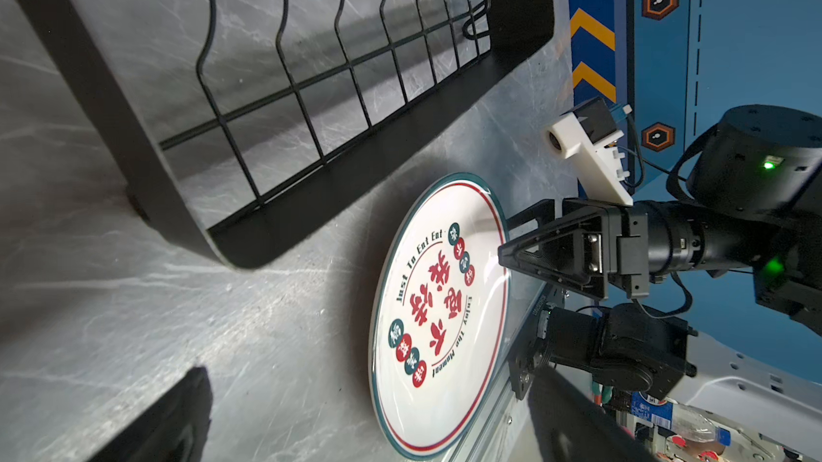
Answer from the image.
Prompt: Side of the white printed plate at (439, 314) with respect to the end effector: left or right?
Response: Right.

Prompt: Tell me the along-axis distance from the gripper's tips to the white printed plate. (Unit: m)
Response: 0.140 m.

